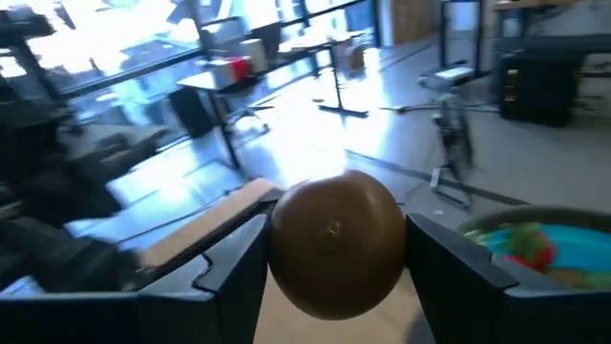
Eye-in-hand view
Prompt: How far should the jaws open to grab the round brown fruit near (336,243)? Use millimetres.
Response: Somewhere near 41 millimetres.

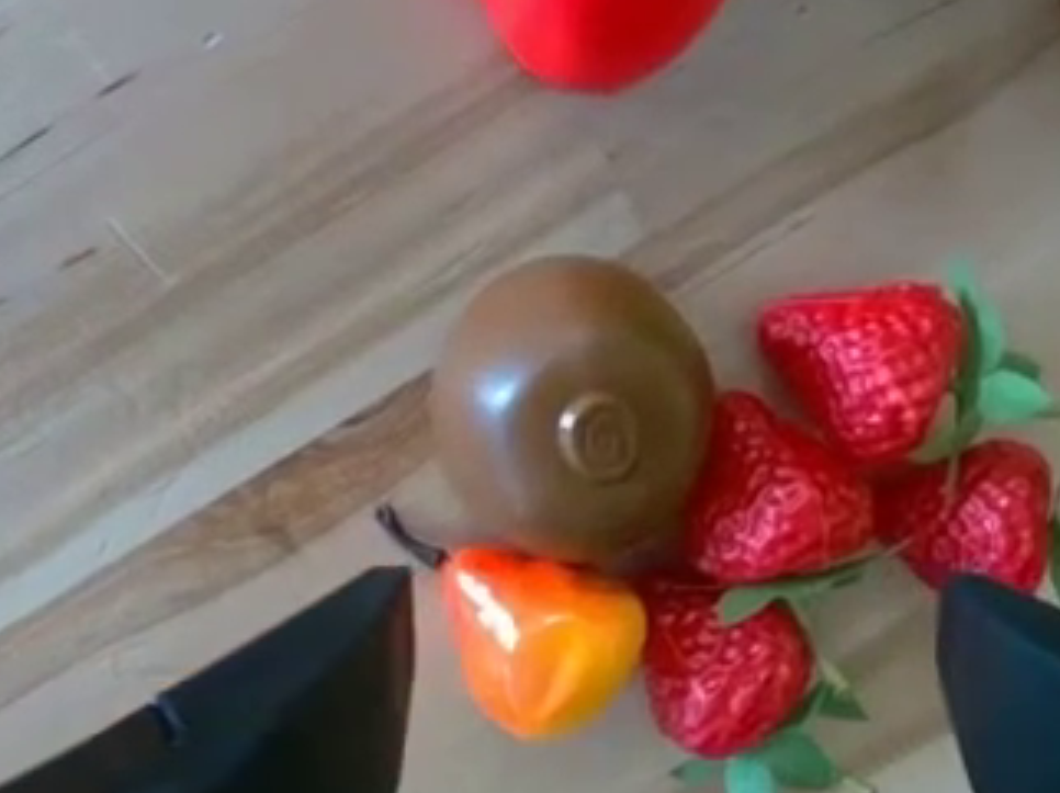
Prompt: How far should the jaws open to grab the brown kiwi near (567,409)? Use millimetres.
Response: Somewhere near 44 millimetres.

